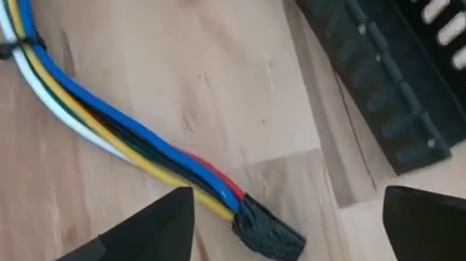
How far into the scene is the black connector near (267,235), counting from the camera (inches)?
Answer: It's roughly 7.3 inches from the lens.
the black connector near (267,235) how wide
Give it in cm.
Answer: My estimate is 1.9 centimeters.
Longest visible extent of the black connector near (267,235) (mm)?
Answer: It's about 36 millimeters long.
